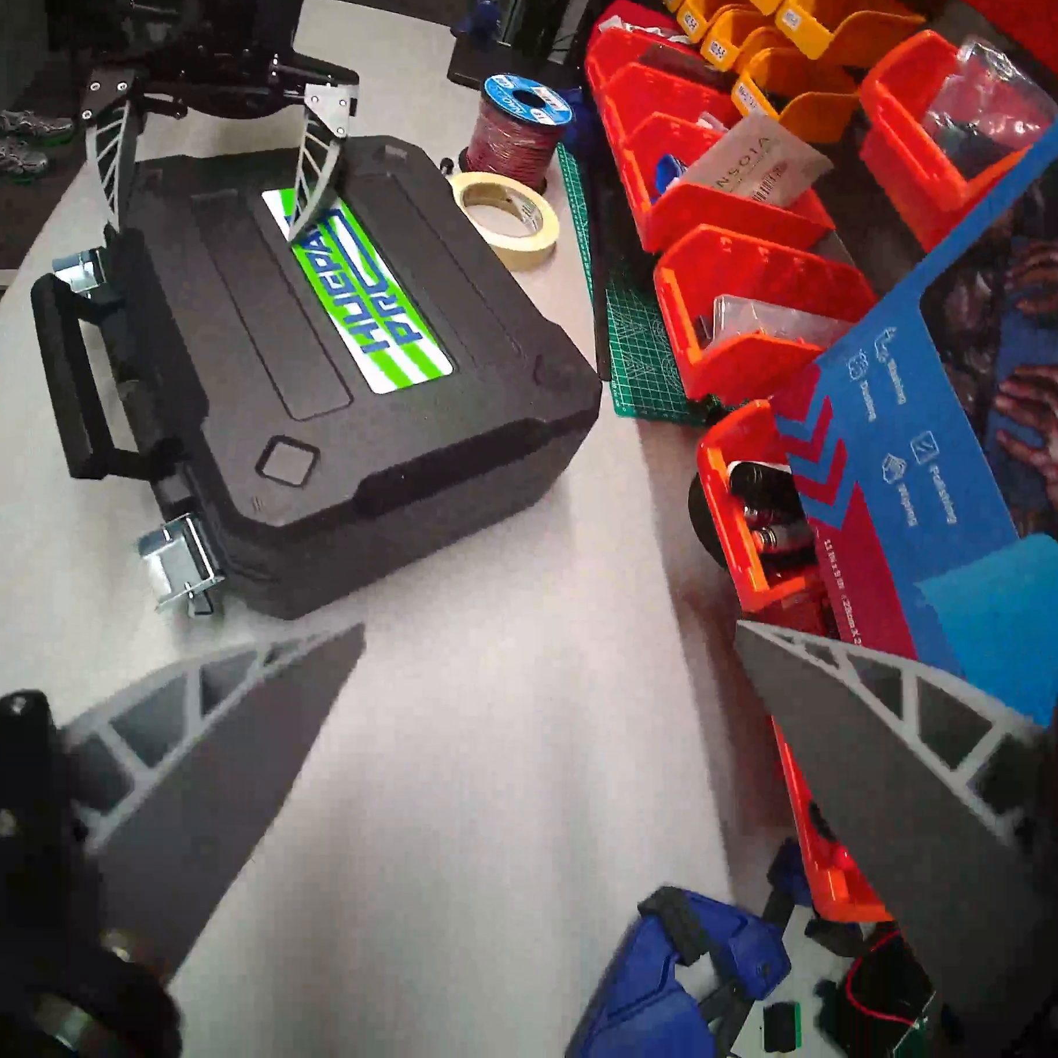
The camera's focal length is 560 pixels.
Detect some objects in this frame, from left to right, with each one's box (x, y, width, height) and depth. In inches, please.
black plastic case: [34, 137, 566, 481]; 9.1 in
masking tape roll: [449, 172, 110, 100]; 19.4 in
green cutting mat: [558, 148, 148, 278]; 19.4 in
blue plastic tool: [567, 887, 224, 171]; 9.3 in
red storage bin: [584, 27, 121, 74]; 21.4 in
red storage bin: [655, 224, 221, 181]; 15.0 in
red storage bin: [696, 400, 129, 222]; 12.1 in
yellow storage bin: [701, 6, 91, 64]; 20.3 in
yellow storage bin: [732, 46, 126, 97]; 16.3 in
red storage bin: [773, 721, 119, 202]; 8.0 in
red storage bin: [860, 31, 164, 219]; 8.6 in

